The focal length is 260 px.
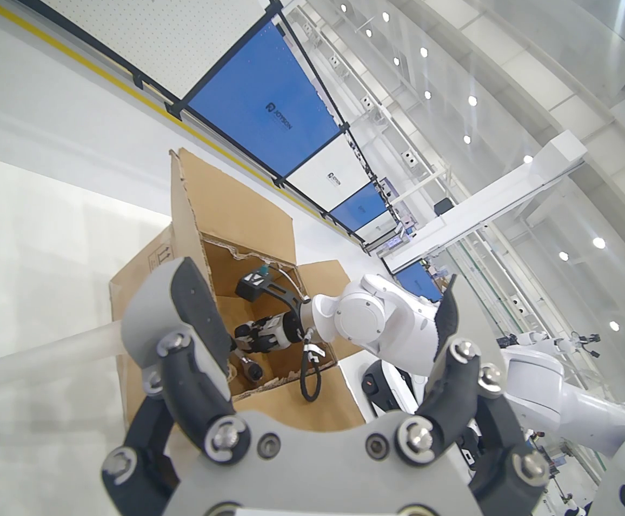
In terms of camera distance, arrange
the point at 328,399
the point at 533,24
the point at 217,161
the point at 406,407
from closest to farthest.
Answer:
the point at 328,399
the point at 406,407
the point at 217,161
the point at 533,24

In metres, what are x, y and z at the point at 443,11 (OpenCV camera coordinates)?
(3.658, -6.970, 6.780)

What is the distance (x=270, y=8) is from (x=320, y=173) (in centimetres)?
197.1

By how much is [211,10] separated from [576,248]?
31.082ft

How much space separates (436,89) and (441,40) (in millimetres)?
1419

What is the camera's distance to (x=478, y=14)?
6.49 meters

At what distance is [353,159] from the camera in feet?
11.87

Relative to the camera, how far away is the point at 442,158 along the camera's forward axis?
748.8 centimetres

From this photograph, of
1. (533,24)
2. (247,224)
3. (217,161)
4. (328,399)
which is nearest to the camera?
(328,399)

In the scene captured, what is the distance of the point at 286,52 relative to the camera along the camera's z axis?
211.1 centimetres

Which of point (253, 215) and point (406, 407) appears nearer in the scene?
point (253, 215)

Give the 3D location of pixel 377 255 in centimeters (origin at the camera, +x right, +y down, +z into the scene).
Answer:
(187.1, -7.0, 739.7)

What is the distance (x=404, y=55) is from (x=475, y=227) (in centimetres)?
553.6

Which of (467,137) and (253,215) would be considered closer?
(253,215)

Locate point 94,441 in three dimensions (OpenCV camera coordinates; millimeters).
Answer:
(-246, 206, 276)

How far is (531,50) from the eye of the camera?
5.93 metres

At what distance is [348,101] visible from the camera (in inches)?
250.14

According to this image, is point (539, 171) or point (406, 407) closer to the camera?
point (406, 407)

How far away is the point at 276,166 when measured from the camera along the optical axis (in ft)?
10.45

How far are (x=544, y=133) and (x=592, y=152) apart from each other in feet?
4.31

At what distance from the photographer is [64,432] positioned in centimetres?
26.0

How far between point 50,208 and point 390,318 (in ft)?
1.75

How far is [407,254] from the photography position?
24.144 feet
